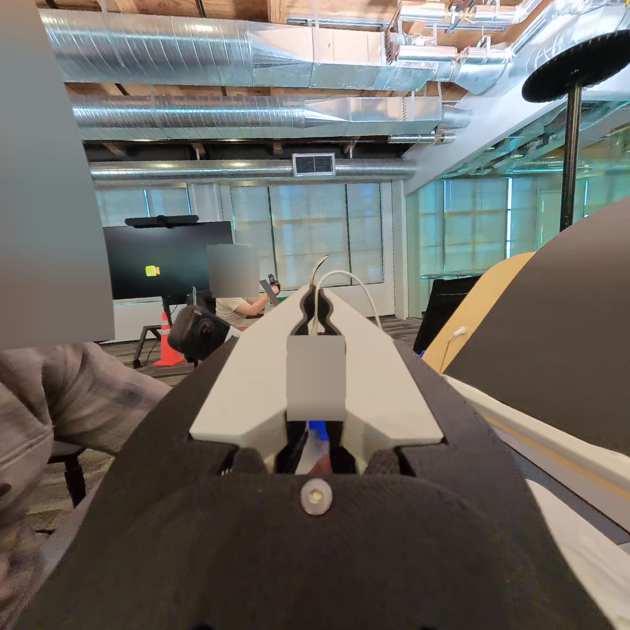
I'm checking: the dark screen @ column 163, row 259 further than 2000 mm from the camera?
Yes.
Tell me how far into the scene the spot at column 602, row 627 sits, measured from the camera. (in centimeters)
4 cm.
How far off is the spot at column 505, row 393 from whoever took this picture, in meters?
0.27 m.
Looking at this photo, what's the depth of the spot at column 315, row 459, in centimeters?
46 cm.
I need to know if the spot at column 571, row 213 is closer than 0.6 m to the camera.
No.
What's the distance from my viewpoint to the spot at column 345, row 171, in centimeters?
453 cm.
